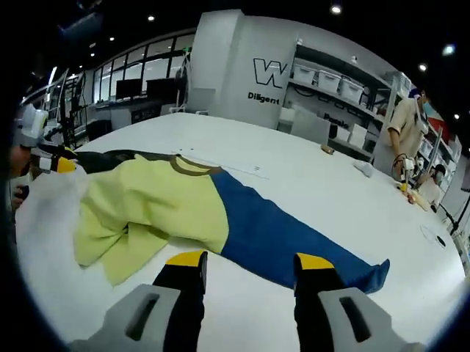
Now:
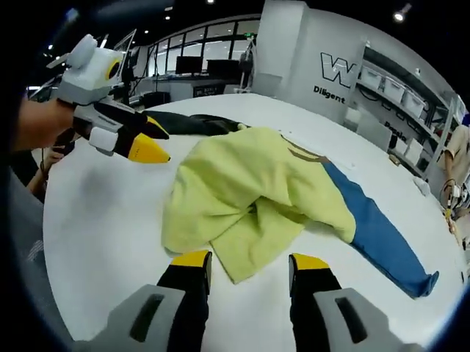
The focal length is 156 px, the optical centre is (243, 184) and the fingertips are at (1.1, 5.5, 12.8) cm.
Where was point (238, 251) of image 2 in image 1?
[115, 263]
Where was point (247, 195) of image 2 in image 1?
[115, 221]
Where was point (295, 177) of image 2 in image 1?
[152, 200]
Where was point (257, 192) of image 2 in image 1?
[119, 218]
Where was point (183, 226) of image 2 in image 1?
[83, 246]
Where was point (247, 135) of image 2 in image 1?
[116, 172]
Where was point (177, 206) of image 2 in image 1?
[77, 232]
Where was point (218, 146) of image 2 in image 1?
[97, 185]
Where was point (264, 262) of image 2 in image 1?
[131, 271]
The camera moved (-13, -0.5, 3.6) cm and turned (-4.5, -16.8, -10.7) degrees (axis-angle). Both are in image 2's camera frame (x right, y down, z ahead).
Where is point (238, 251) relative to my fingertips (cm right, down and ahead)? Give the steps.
Match in image 1: (115, 263)
Lens distortion: too large to triangulate
Depth by eye ~ 14.0 cm
Right of the camera ~ -0.5 cm
Down from the camera ~ 6.5 cm
Offset = (right, down, depth) - fingertips = (-0.5, 6.5, 14.0) - (1.1, 5.5, 12.8) = (-1.6, 1.0, 1.2) cm
Between the fingers? maybe
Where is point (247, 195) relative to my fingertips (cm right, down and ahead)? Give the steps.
Match in image 1: (115, 221)
Lens distortion: too large to triangulate
Depth by eye ~ 16.4 cm
Right of the camera = (x - centre x) * depth / focal length = (247 - 243) * 16.4 / 156 = 0.4 cm
Down from the camera = (y - centre y) * depth / focal length = (195 - 184) * 16.4 / 156 = 1.2 cm
Offset = (right, down, depth) - fingertips = (0.4, 1.2, 16.4) - (1.1, 5.5, 12.8) = (-0.7, -4.3, 3.6) cm
Between the fingers? no
